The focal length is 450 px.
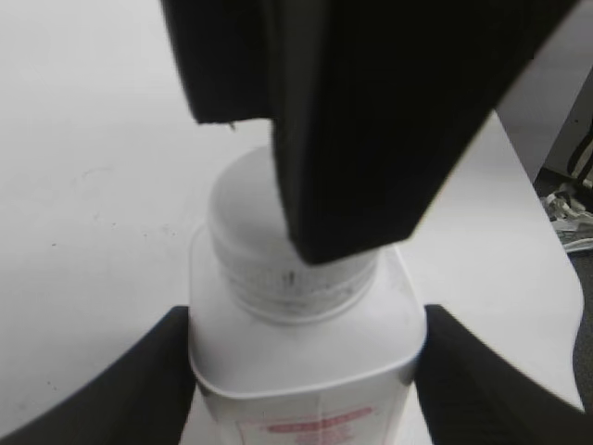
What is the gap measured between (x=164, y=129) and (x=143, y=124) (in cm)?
1.4

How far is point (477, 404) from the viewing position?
82mm

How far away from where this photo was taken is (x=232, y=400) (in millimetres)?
108

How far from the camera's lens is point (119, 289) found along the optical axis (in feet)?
0.63

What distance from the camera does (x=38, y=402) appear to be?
161mm

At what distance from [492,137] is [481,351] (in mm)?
197

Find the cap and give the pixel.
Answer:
(243, 236)

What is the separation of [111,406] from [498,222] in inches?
7.54

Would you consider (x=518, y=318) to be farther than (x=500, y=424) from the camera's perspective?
Yes

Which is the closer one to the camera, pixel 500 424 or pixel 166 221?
pixel 500 424

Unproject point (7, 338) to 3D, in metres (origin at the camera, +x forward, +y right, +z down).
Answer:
(0.178, -0.112, 0.051)

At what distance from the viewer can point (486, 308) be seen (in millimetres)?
187

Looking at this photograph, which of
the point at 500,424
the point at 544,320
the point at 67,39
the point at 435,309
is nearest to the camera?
the point at 500,424

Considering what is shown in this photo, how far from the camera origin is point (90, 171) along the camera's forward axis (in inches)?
9.62

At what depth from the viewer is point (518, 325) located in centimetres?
18.1

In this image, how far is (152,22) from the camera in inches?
14.32

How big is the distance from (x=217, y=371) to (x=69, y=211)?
15.0 cm

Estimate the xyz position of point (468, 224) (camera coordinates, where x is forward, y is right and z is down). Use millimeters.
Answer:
(218, 82, 8)
